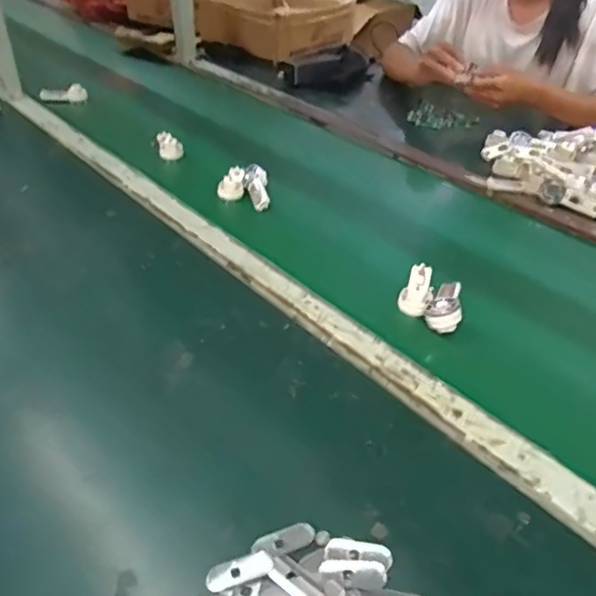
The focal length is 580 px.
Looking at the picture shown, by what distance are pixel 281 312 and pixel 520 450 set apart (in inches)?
11.62

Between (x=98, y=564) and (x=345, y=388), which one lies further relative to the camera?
(x=345, y=388)

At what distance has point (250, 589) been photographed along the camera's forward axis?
0.427m

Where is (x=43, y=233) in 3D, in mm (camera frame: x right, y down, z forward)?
(-360, -91, 818)

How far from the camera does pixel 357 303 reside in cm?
107.9

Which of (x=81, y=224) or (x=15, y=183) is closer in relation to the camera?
(x=81, y=224)

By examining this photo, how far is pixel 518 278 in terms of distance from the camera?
996 millimetres

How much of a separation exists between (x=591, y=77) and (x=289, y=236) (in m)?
0.671

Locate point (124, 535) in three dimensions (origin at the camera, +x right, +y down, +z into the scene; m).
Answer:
(-0.140, 0.192, 0.466)

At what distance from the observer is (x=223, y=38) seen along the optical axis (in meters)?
1.476

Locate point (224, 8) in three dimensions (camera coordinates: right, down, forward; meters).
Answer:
(-0.181, -0.715, 1.427)

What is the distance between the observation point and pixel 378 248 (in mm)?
1052

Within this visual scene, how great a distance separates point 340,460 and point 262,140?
812 millimetres

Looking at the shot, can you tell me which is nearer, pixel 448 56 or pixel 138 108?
pixel 448 56

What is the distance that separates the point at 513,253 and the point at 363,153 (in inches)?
12.52

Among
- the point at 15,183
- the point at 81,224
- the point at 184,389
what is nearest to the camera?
the point at 184,389

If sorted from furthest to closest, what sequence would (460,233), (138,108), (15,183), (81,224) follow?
(138,108) → (460,233) → (15,183) → (81,224)

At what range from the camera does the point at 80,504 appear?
1.593 feet

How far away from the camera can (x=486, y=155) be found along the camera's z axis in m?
1.000

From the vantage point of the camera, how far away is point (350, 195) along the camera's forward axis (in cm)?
105.3

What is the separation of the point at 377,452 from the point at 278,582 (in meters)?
0.152

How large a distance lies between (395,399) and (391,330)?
0.490m

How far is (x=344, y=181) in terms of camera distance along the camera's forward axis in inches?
41.73
